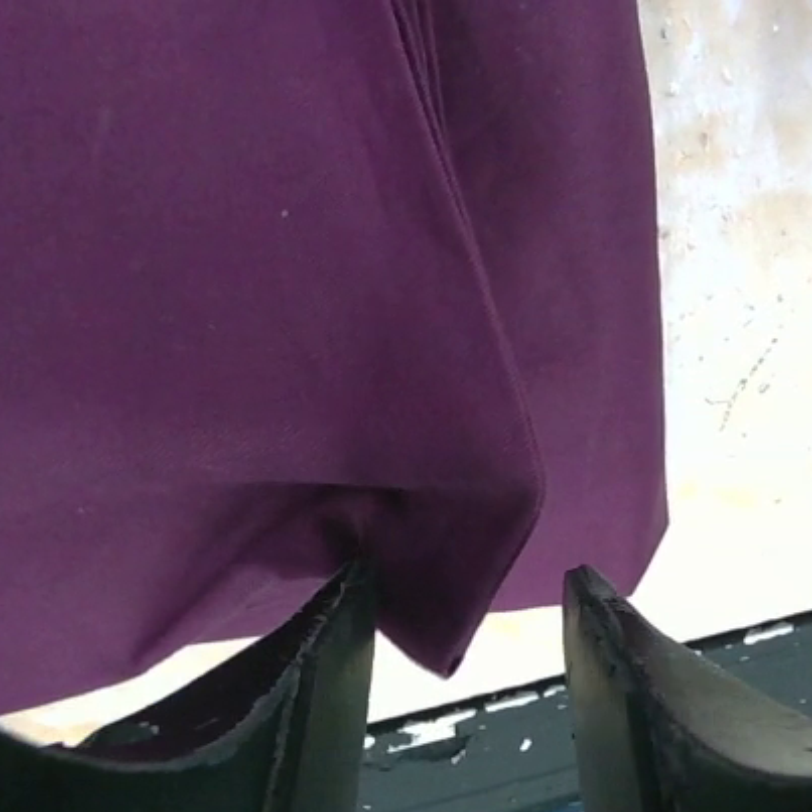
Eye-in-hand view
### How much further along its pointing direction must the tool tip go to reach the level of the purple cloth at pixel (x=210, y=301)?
4.7 centimeters

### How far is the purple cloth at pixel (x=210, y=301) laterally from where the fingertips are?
left by 5.3 centimeters

